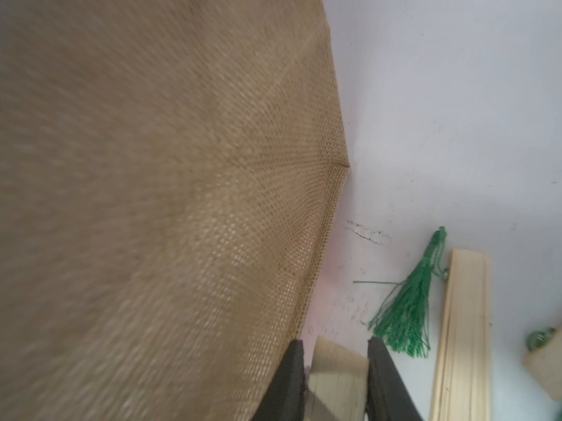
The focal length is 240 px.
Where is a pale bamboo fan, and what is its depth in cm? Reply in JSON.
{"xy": [336, 372], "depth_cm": 7.0}
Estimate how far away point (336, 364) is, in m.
0.073
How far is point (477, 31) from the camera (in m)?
0.226
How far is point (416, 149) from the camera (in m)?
0.208
